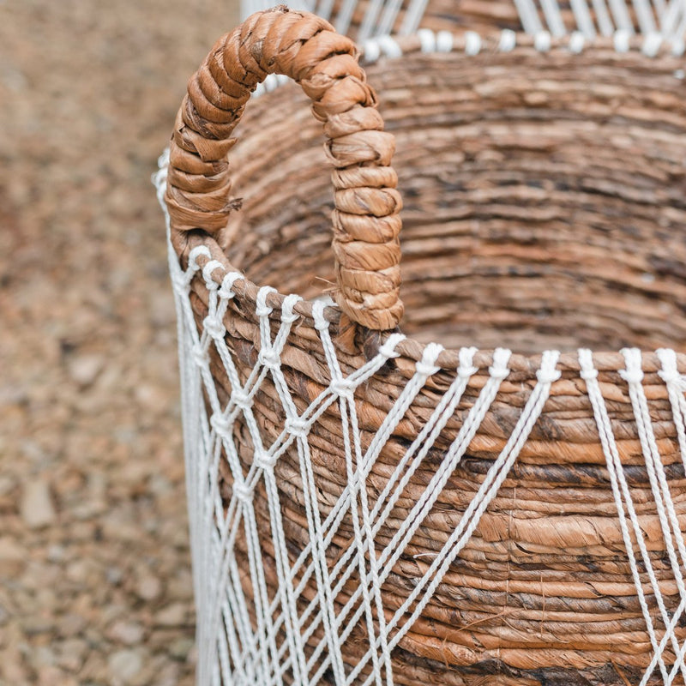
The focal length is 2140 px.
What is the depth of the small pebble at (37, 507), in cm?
143.9
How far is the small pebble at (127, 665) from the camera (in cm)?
123.2
